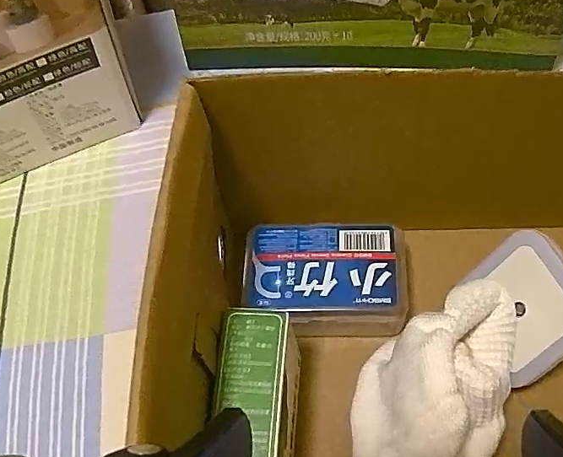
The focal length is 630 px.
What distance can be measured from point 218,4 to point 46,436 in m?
0.286

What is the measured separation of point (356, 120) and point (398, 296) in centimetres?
9.1

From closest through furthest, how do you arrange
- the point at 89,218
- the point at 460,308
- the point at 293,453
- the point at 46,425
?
the point at 460,308 → the point at 293,453 → the point at 46,425 → the point at 89,218

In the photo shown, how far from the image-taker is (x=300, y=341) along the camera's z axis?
1.093ft

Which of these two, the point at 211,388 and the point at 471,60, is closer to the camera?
the point at 211,388

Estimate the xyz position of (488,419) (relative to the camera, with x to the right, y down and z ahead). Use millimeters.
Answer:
(88, 83, 255)

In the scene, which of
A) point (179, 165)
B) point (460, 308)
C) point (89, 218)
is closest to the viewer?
point (179, 165)

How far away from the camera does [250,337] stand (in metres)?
0.279

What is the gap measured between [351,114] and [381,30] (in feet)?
0.518

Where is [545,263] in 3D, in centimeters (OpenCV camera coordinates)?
(12.5, 1.6, 28.2)

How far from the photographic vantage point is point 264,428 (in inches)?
10.05

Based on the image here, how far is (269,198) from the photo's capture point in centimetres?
33.3

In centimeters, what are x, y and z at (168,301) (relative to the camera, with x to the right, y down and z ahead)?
(-4.1, 2.6, 22.4)

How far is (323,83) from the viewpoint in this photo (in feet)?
0.872

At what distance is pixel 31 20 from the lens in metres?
0.329

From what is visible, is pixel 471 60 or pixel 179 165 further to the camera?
pixel 471 60

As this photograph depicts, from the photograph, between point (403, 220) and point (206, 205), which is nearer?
point (206, 205)

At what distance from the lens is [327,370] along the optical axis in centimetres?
32.3

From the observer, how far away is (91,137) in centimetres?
42.0

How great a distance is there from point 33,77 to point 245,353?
0.220 metres

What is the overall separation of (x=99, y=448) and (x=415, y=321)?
18.1 centimetres

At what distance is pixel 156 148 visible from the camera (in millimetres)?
420

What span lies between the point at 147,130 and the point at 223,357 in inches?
8.24
